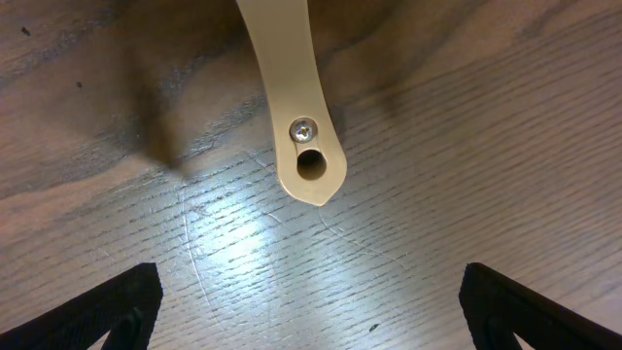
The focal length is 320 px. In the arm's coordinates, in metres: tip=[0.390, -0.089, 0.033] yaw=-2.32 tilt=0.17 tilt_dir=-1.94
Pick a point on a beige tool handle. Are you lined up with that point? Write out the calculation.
Beige tool handle: at (312, 165)
Where the gripper would land: (292, 218)
Offset right in the picture ~ 0.006 m
Offset up in the picture ~ 0.029 m
Picture right, in the arm's axes = (cos(yaw), sin(yaw)) = (cos(-2.32), sin(-2.32)) = (-0.681, -0.732)
Picture up, in the arm's axes = (-sin(yaw), cos(yaw)) = (0.732, -0.681)
Move = offset right * picture right + offset up * picture up = 0.006 * (-0.681, -0.732) + 0.029 * (0.732, -0.681) = (0.017, -0.024) m
Target = tip + move = (0.390, -0.089) + (0.017, -0.024) = (0.407, -0.113) m
Distance to move = sqrt(0.017**2 + (-0.024)**2) = 0.029 m
Lined up (within 0.02 m)? 0.029 >= 0.02, so no
